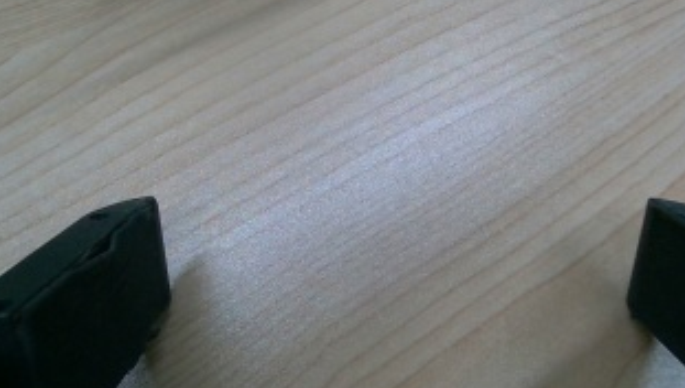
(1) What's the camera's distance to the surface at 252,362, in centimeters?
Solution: About 9.3 cm
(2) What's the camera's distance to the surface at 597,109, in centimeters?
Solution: About 11.7 cm
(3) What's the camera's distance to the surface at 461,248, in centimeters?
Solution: About 10.2 cm
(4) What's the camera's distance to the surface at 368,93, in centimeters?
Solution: About 12.0 cm
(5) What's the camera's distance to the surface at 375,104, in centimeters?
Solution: About 11.8 cm
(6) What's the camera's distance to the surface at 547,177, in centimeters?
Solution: About 10.9 cm
